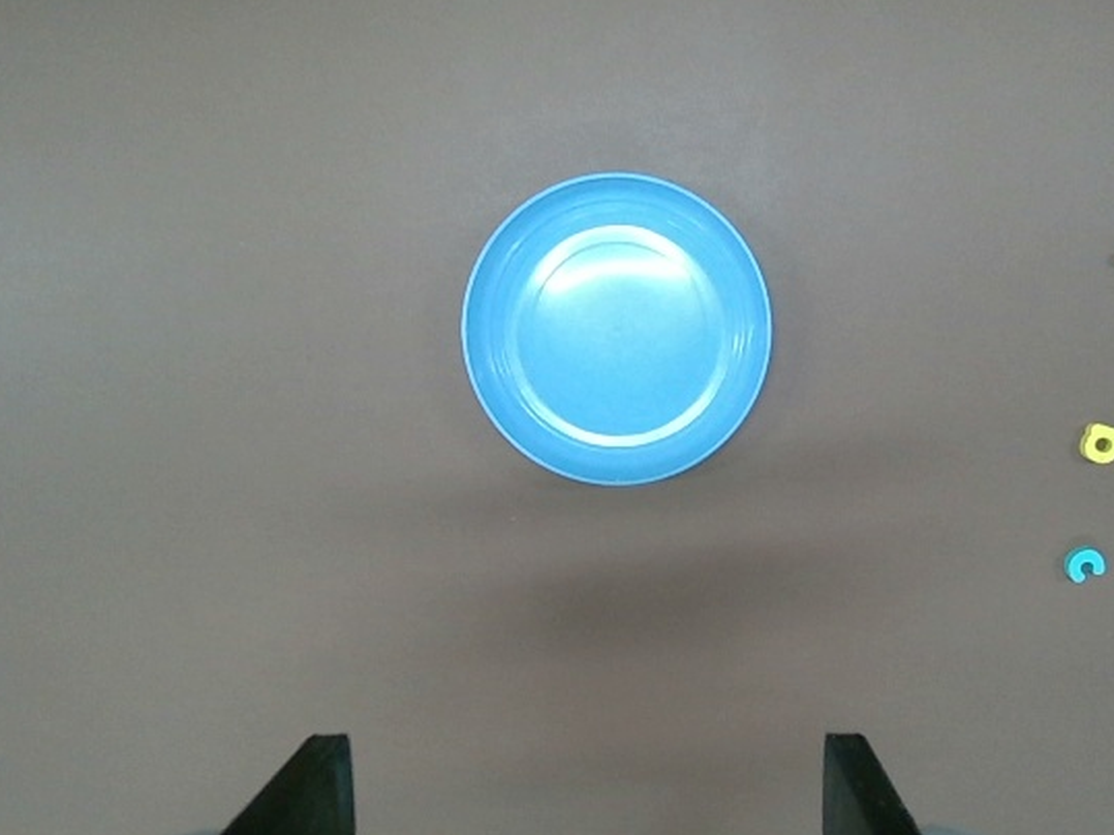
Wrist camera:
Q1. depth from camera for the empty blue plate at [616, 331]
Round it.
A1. 53cm.

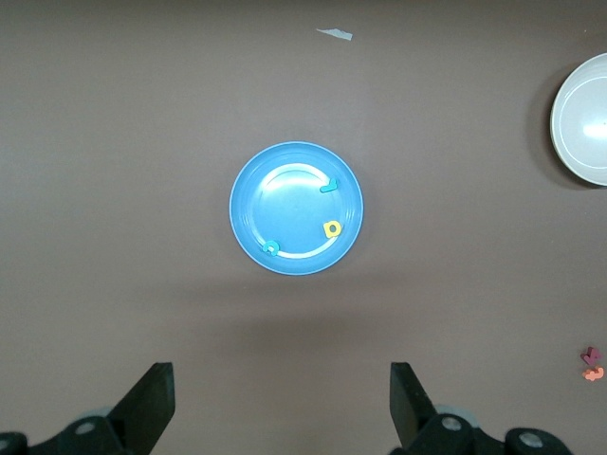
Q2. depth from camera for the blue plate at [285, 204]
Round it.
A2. 56cm.

